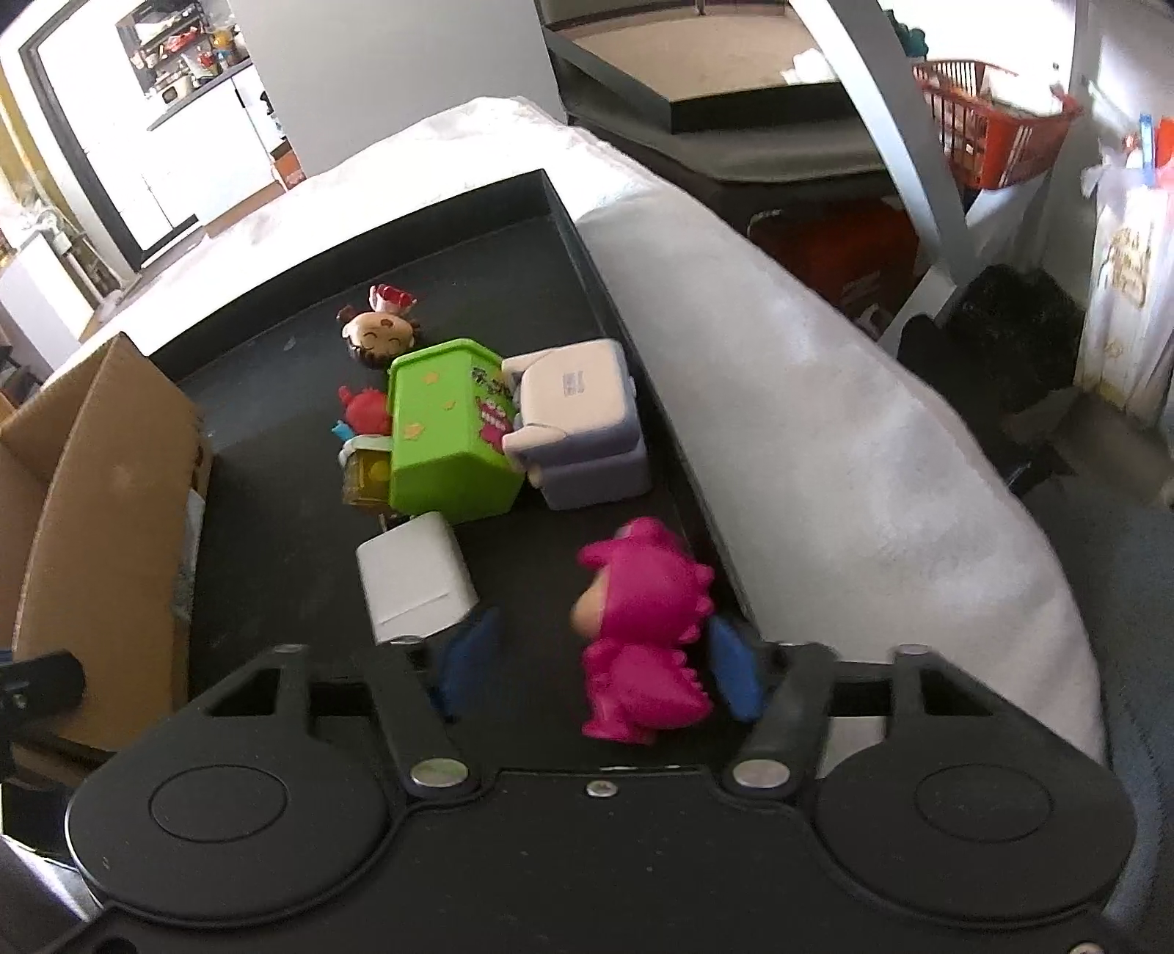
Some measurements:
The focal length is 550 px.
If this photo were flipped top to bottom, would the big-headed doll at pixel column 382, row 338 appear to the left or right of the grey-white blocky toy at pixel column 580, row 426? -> Left
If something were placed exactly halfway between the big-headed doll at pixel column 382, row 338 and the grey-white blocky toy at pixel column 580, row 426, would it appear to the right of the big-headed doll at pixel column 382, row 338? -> Yes
